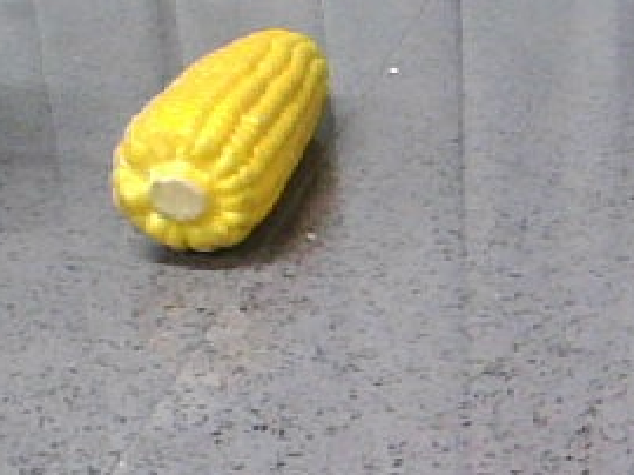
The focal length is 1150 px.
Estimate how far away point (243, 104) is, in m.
0.372
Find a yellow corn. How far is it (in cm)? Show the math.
Position in the image: (207, 154)
Edges: (155, 97), (291, 170)
Apparent size = sqrt((291 - 155)^2 + (170 - 97)^2) = 154 px
Real size: about 4.8 cm
Distance = focal length * real size / apparent size = 1150 * 4.8 / 154 = 35.8 cm
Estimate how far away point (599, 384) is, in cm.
30.2
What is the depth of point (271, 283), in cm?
35.8
